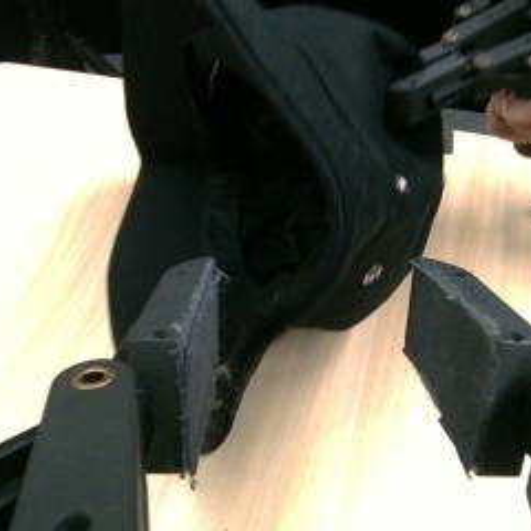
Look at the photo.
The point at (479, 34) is 15.2 cm above the work surface.
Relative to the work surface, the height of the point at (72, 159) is 0.0 cm.
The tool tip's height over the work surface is 17.1 cm.
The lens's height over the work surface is 26.1 cm.
